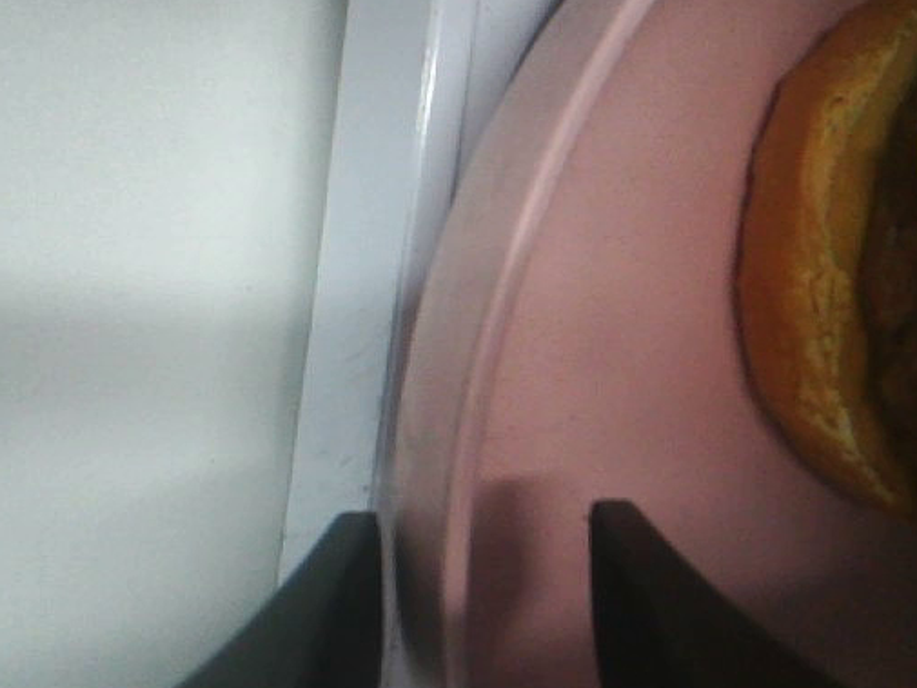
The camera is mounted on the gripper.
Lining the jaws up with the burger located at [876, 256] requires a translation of 6.5 centimeters right and 3.1 centimeters up.
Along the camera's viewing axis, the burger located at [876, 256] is 14.7 centimeters out.
